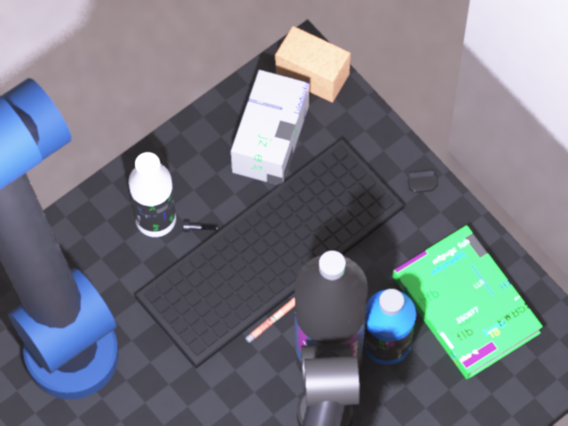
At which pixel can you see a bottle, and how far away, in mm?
(389, 327), 2632 mm

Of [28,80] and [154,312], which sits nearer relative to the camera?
[28,80]

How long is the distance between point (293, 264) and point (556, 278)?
3.566ft

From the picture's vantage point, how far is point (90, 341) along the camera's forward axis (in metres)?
2.604

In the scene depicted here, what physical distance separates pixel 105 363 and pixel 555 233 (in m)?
1.215

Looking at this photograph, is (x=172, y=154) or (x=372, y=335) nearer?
(x=372, y=335)

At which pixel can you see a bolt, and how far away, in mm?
(196, 226), 2801 mm

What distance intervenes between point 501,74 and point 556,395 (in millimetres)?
855

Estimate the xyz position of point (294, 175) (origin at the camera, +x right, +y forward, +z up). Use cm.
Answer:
(1.4, 282.8, 5.1)

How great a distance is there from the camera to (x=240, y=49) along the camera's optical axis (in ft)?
12.937

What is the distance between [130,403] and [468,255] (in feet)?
1.586

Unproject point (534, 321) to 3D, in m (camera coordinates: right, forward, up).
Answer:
(0.326, 2.730, -0.141)

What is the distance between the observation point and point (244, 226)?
9.169ft

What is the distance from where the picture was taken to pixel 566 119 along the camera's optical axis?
3.331m

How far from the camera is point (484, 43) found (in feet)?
11.199

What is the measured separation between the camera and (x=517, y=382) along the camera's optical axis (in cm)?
272.2

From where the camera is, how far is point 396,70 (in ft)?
12.872

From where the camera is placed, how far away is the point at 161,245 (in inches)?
110.35

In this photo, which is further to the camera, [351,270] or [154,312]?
[154,312]
